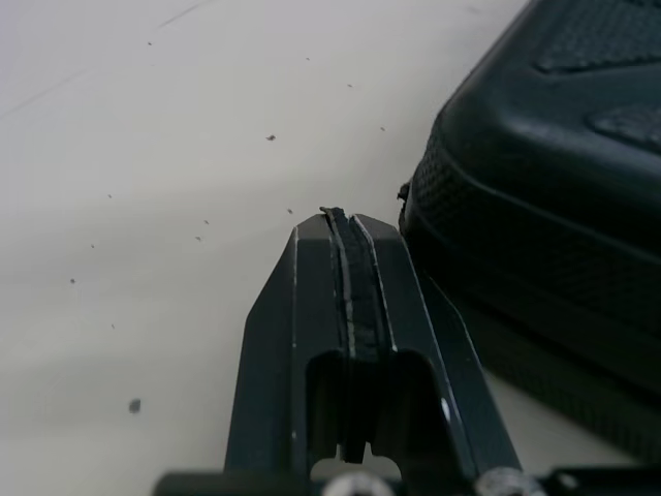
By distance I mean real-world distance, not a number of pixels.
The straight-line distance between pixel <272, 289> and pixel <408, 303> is 2cm.
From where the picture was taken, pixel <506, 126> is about 6cm away.
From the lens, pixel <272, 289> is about 6cm away.
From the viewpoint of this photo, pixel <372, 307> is 6cm away.
